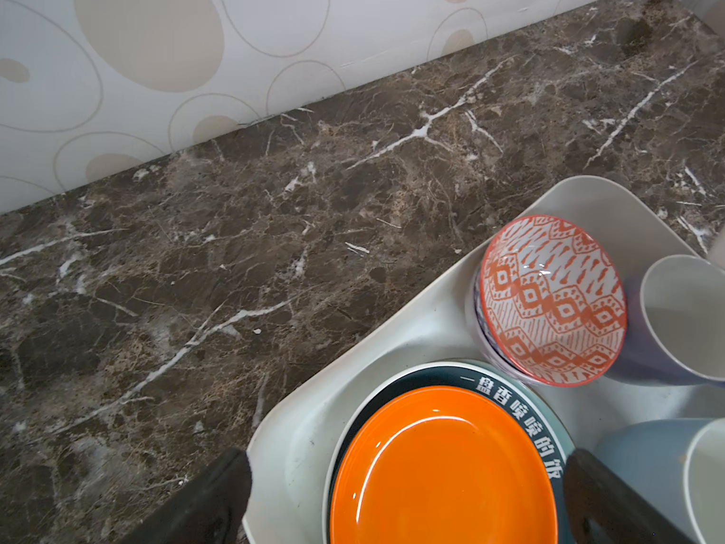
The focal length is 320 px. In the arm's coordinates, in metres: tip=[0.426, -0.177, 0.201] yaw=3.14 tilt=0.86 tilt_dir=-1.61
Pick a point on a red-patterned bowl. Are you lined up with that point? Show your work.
Red-patterned bowl: pixel (552, 300)
Where the gripper would land if it went straight down: (394, 446)
Offset right in the image ≈ 0.135 m
Offset up in the image ≈ 0.104 m
Image right, in the arm's axes = (cos(yaw), sin(yaw)) = (cos(3.14), sin(3.14)) = (-1.000, 0.002)
Image up, in the arm's axes = (-sin(yaw), cos(yaw)) = (-0.002, -1.000)
Move = offset right × image right + offset up × image up = 0.135 × (-1.000, 0.002) + 0.104 × (-0.002, -1.000) = (-0.135, -0.104) m
Target = tip + move = (0.426, -0.177) + (-0.135, -0.104) = (0.291, -0.281) m
Length of the move = √((-0.135)² + (-0.104)²) = 0.170 m
Lined up (within 0.02 m)? 0.170 ≥ 0.02, so no
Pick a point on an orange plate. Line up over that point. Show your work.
Orange plate: pixel (443, 484)
Where the gripper would land if it went straight down: (394, 446)
Offset right in the image ≈ 0.035 m
Offset up in the image ≈ -0.023 m
Image right, in the arm's axes = (cos(yaw), sin(yaw)) = (cos(3.14), sin(3.14)) = (-1.000, 0.002)
Image up, in the arm's axes = (-sin(yaw), cos(yaw)) = (-0.002, -1.000)
Move = offset right × image right + offset up × image up = 0.035 × (-1.000, 0.002) + (-0.023) × (-0.002, -1.000) = (-0.035, 0.023) m
Target = tip + move = (0.426, -0.177) + (-0.035, 0.023) = (0.391, -0.154) m
Length of the move = √((-0.035)² + 0.023²) = 0.042 m
Lined up before the move (within 0.02 m)? 0.042 ≥ 0.02, so no
